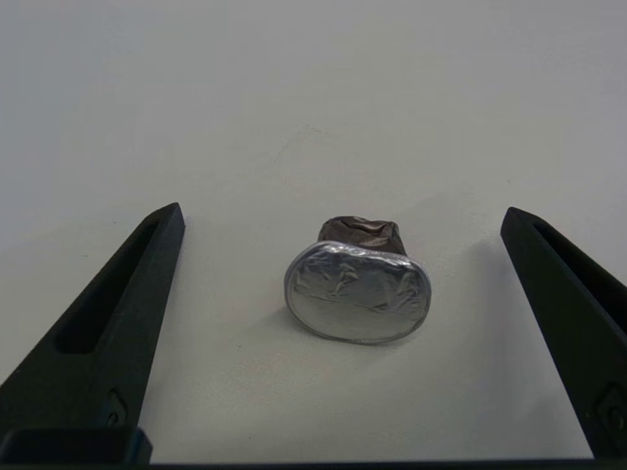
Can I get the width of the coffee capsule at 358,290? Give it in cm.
Just about 3.4 centimetres.
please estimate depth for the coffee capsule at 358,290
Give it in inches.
About 4.0 inches.
